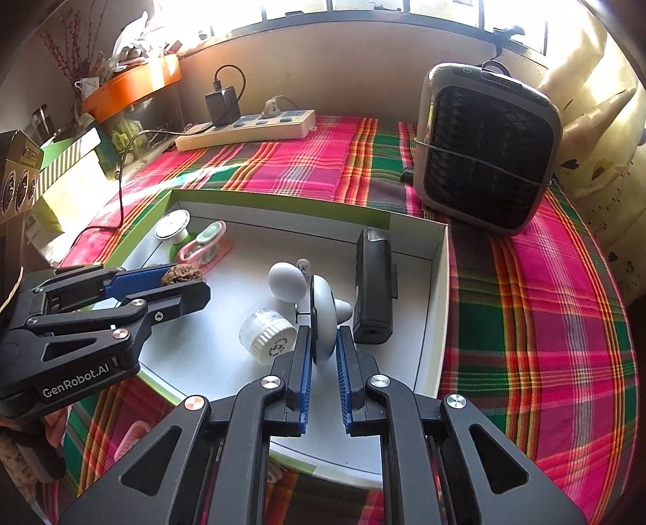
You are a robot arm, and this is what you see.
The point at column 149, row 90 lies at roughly 32.0 centimetres from the camera.
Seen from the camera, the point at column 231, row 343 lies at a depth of 14.1 centimetres.
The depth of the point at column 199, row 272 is 14.5 centimetres.
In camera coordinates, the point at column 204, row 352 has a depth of 13.8 centimetres.
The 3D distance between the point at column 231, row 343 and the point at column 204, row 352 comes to 2.0 centimetres.
